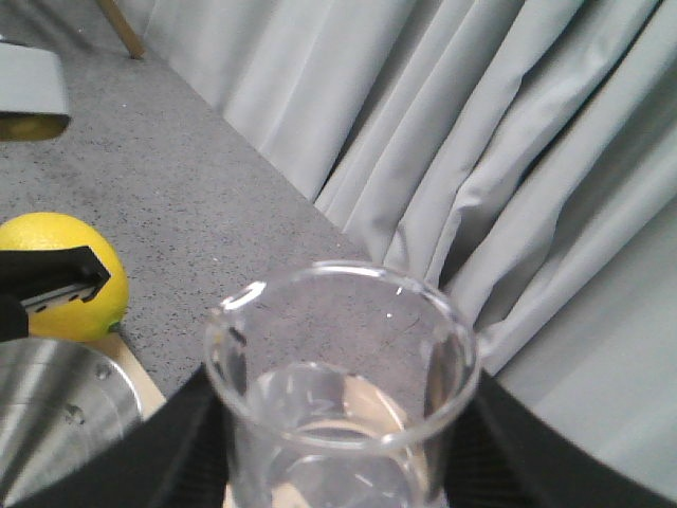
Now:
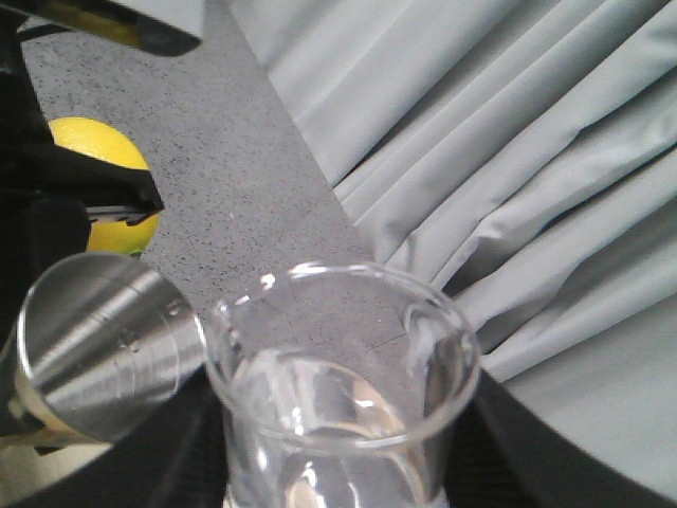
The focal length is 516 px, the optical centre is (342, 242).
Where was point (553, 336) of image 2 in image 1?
[561, 282]
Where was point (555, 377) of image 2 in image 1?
[579, 321]
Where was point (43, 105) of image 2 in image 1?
[4, 211]
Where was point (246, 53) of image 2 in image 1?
[197, 101]
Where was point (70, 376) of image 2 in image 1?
moved
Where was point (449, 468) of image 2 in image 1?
on the gripper
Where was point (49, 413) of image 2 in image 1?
moved
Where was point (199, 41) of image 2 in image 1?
[65, 115]
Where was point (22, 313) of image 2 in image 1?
moved
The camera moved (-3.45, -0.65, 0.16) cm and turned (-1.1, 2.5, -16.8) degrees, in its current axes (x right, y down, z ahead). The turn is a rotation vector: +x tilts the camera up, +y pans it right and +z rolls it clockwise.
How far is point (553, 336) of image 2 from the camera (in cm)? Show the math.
Match in image 1: (561, 282)
Lens distortion: small
Corrected for the turn = (561, 282) rotated by (1.1, -2.5, 16.8) degrees = (516, 329)
Shift in x = 516 - 553 = -37 px
Pixels from centre = 516 - 342 = 174 px
Depth = (focal length * move right - pixels from centre * move ahead) / shift = (516 * (-3.45) - 174 * 0.16) / (-37) = (-1780.2 - 27.84) / (-37) = -1808.04 / (-37) = 48.9 cm
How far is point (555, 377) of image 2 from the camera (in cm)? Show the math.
Match in image 1: (579, 321)
Lens distortion: small
Corrected for the turn = (579, 321) rotated by (1.1, -2.5, 16.8) degrees = (521, 370)
Shift in x = 521 - 555 = -34 px
Pixels from centre = 521 - 342 = 179 px
Depth = (focal length * move right - pixels from centre * move ahead) / shift = (516 * (-3.45) - 179 * 0.16) / (-34) = (-1780.2 - 28.64) / (-34) = -1808.84 / (-34) = 53.2 cm
